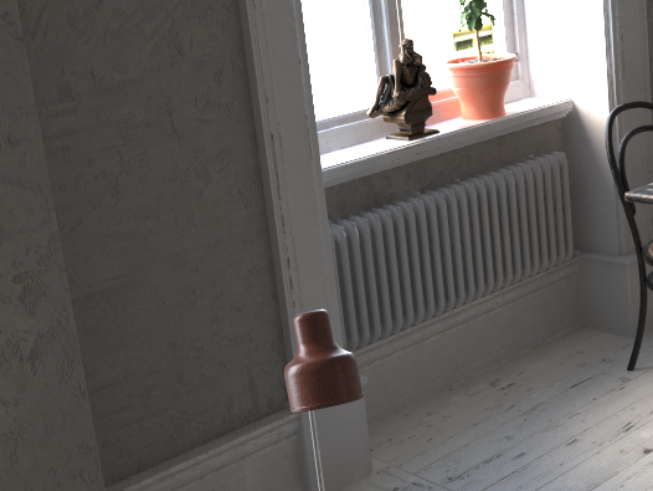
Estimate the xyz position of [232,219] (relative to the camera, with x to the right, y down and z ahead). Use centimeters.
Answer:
(-26, -7, 299)

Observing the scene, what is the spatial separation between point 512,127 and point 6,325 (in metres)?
2.11

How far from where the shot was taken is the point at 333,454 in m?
3.26

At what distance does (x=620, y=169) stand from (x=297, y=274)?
126 centimetres

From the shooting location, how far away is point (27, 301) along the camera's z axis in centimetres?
243

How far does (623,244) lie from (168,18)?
6.87 ft

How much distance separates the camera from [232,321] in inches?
120

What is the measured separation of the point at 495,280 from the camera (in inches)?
154

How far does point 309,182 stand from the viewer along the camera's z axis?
10.2ft

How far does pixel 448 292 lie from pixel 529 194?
50 centimetres

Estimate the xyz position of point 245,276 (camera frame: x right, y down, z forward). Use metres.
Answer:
(-0.22, 0.09, 3.04)

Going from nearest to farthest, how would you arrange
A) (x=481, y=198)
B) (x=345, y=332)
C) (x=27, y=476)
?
(x=27, y=476), (x=345, y=332), (x=481, y=198)

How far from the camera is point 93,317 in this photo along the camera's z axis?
9.07 feet

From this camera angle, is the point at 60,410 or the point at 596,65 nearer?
the point at 60,410

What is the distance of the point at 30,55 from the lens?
2560 mm

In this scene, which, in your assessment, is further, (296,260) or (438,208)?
(438,208)

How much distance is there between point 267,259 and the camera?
3.08 meters

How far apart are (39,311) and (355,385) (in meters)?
1.26

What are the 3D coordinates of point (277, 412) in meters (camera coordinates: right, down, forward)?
(-0.14, 0.48, 3.18)

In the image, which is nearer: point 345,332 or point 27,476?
point 27,476

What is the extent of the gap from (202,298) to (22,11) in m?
0.89

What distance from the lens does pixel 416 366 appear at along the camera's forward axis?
3807mm

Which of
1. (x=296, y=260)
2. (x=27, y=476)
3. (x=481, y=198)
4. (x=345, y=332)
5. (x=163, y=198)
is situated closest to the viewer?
(x=27, y=476)
